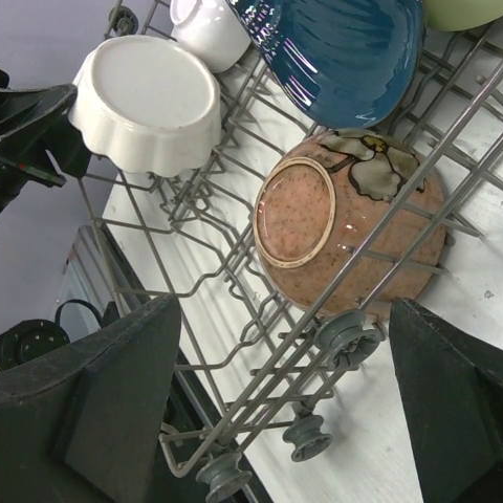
Should the operator aim the camera further left or right to push the blue dish at x=337, y=46 out of the frame sooner?
left

If you covered the half of the photo that doesn't show the part of the blue dish at x=337, y=46, which half would stay visible, left or right?
right

If you guide a person sharing the camera's view toward the brown bowl at x=331, y=186 by clock directions, with 12 straight ahead, is it closer to 3 o'clock or 9 o'clock?
3 o'clock

